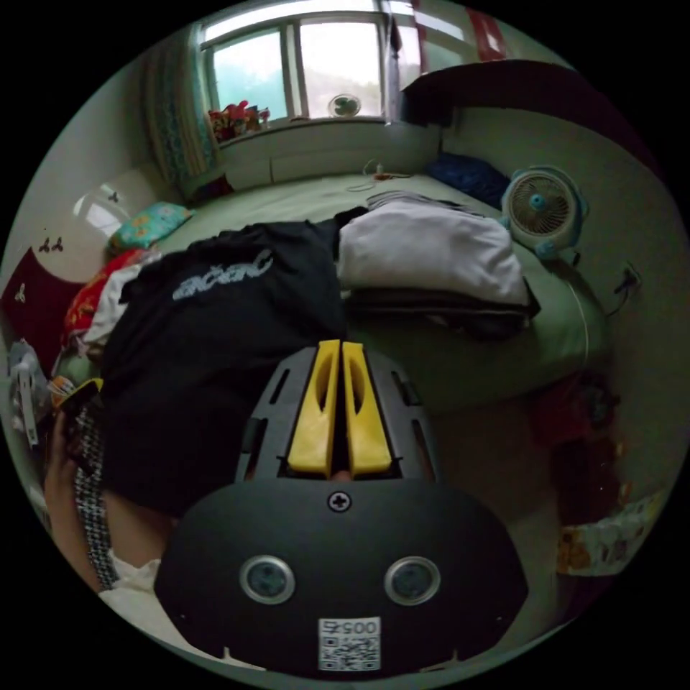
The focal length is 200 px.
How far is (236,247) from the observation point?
1.535 feet

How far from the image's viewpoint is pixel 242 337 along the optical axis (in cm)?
32.8

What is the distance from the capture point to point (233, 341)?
325 millimetres

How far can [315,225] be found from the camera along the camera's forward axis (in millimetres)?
516

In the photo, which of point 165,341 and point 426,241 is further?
point 165,341

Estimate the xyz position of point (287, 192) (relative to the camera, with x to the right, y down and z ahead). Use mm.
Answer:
(-356, -944, 959)

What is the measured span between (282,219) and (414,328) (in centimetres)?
64.3

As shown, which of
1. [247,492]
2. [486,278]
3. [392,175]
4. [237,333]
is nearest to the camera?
[247,492]

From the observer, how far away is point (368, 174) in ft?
3.76

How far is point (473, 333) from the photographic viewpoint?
0.28 m

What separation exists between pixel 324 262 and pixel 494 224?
1.196ft

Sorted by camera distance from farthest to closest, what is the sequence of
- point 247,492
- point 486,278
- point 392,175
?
point 392,175
point 486,278
point 247,492

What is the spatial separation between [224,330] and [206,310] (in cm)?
10.6

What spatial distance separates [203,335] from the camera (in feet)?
1.12

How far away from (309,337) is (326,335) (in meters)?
0.03

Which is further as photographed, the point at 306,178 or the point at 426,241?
the point at 306,178

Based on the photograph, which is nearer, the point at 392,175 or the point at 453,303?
the point at 453,303

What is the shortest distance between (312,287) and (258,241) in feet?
0.94

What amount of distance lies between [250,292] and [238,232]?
0.33 metres

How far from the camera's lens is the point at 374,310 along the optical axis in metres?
0.30

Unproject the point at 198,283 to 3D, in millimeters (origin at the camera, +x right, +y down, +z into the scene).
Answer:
(-403, -182, 444)

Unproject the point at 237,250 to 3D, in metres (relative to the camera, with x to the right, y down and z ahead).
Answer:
(-0.303, -0.276, 0.470)

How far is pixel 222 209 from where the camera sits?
92.6cm
